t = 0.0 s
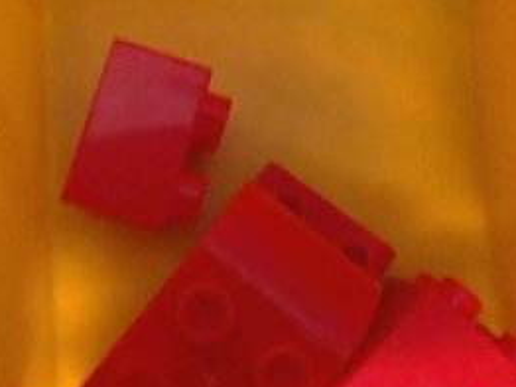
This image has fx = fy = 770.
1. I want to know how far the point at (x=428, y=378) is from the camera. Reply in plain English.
14.2 cm from the camera.
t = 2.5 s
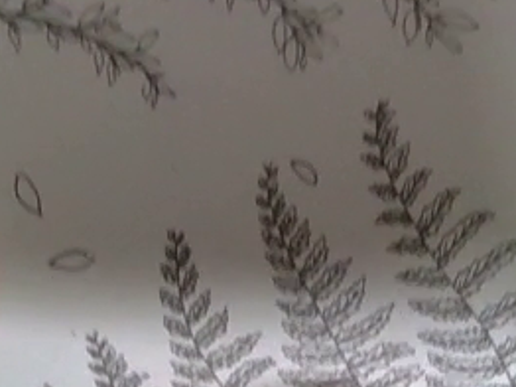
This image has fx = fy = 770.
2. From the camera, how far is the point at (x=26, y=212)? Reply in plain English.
The camera is 11.9 cm from the point at (x=26, y=212).
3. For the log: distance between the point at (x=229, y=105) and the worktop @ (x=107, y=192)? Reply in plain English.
It's about 2.3 cm.
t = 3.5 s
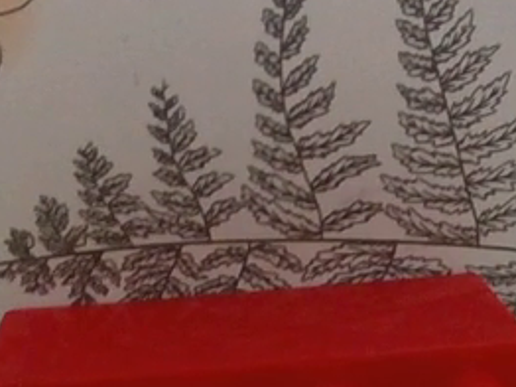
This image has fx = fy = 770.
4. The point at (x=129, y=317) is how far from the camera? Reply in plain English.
I'd estimate 9.8 cm.
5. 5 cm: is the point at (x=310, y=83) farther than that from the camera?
Yes
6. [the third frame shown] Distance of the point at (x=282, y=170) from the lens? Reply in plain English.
Its depth is about 9.9 cm.
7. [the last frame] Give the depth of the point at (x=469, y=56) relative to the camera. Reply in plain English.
About 9.7 cm from the camera.
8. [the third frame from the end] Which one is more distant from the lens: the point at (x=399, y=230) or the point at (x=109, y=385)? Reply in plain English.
The more distant is the point at (x=399, y=230).
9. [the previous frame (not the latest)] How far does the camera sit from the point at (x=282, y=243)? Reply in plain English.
About 12.3 cm from the camera.
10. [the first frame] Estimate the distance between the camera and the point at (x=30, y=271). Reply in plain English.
14.7 cm from the camera.
